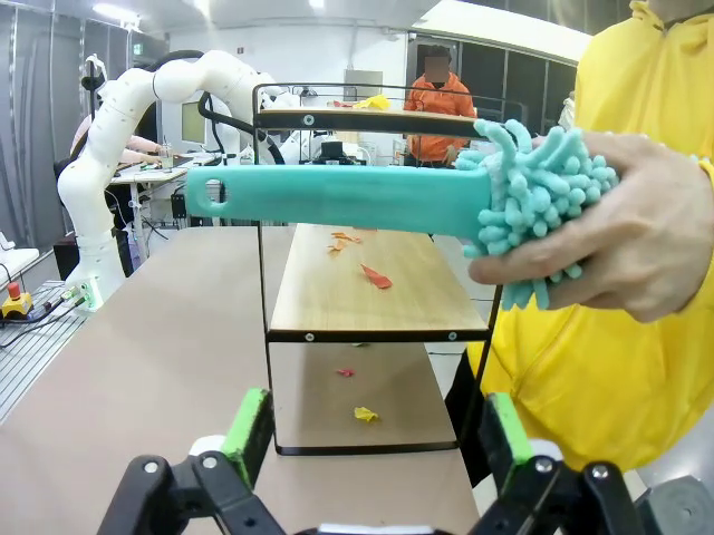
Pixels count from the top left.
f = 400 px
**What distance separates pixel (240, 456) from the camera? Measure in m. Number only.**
0.099

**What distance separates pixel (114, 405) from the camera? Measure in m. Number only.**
0.444

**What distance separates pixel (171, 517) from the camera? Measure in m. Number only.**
0.083

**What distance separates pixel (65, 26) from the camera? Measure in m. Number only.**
2.943

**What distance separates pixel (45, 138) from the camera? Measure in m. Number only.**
3.207

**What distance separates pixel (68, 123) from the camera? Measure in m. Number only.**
3.457

